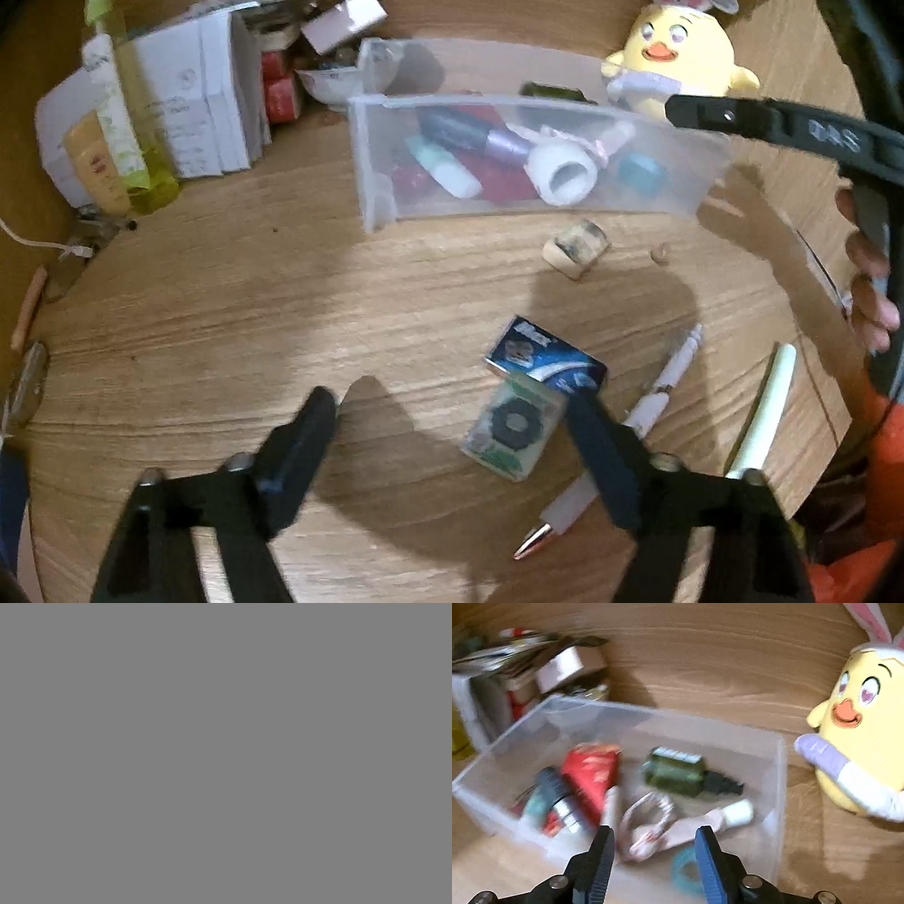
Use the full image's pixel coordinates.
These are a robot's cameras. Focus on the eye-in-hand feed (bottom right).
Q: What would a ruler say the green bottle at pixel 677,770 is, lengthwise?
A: 9.7 cm
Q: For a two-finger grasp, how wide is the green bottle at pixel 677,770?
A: 4.0 cm
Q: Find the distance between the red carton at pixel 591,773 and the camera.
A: 25.2 cm
